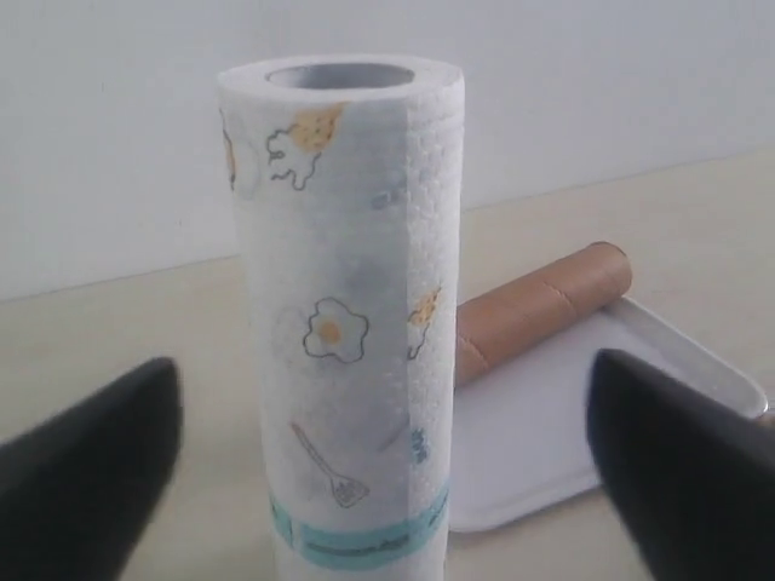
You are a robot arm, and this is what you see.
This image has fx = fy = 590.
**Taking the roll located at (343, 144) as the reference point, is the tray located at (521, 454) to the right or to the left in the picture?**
Right.

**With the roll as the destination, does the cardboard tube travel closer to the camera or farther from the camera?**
Closer.

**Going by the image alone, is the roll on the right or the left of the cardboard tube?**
Left.

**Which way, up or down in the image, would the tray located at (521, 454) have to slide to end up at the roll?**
Up.

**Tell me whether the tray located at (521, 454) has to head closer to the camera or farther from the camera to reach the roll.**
Closer.

